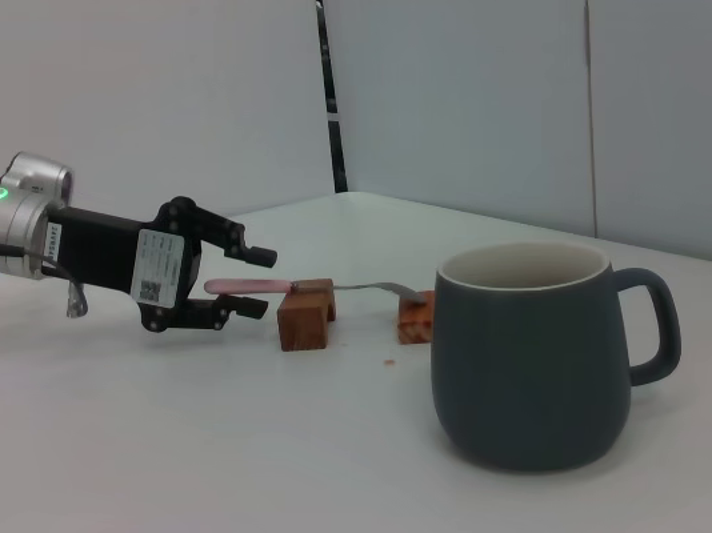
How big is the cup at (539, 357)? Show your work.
Actual span ≈ 12.7 cm
Opposite edges: (432, 357), (679, 357)
Apparent span = 679 - 432 = 247 px
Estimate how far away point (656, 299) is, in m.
0.403
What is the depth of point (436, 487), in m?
0.361
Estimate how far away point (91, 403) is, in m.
0.483
